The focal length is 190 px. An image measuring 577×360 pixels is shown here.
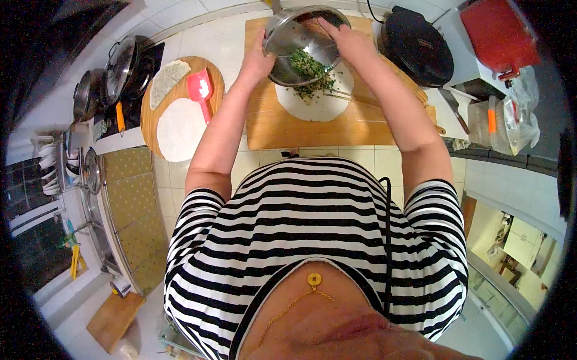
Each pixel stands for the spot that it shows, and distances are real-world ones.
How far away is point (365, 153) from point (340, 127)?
34.08 inches

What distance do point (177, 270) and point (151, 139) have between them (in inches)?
27.31

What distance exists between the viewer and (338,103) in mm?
568

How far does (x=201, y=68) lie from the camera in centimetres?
57.2

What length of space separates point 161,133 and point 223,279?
0.701m

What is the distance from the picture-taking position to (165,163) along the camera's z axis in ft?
4.565

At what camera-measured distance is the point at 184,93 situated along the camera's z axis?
58.5 centimetres

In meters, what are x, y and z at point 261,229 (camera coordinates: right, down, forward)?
(-0.032, 0.063, 0.209)

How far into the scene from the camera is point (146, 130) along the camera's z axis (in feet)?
2.002

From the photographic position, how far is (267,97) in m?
0.585

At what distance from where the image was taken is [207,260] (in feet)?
0.594

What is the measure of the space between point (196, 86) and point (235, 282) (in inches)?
26.94

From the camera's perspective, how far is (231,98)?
32.0 centimetres

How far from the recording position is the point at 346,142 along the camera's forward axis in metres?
0.603

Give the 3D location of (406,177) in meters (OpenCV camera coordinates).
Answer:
(0.212, 0.004, 0.288)

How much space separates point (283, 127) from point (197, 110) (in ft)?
1.078

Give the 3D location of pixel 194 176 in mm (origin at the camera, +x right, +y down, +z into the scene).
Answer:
(-181, 3, 319)

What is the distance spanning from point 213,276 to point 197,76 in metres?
0.695
